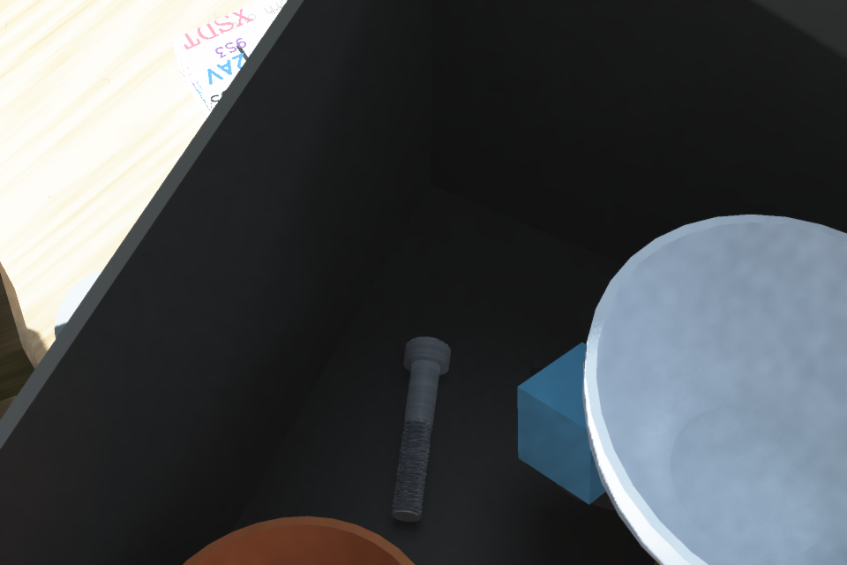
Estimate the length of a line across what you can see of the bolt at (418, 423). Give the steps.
Physical size ≈ 7.5 cm
Endpoints: (406, 521), (429, 337)
Apparent size = √((429 − 406)² + (521 − 337)²) = 185 px
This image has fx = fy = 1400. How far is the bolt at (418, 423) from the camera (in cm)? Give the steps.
Depth = focal length × physical size / apparent size = 1400 × 7.5 / 185 = 56.8 cm
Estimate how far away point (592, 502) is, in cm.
44.3
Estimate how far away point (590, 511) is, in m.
0.549
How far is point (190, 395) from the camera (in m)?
0.437
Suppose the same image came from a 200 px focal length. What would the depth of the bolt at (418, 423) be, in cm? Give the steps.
Depth = focal length × physical size / apparent size = 200 × 7.5 / 185 = 8.1 cm
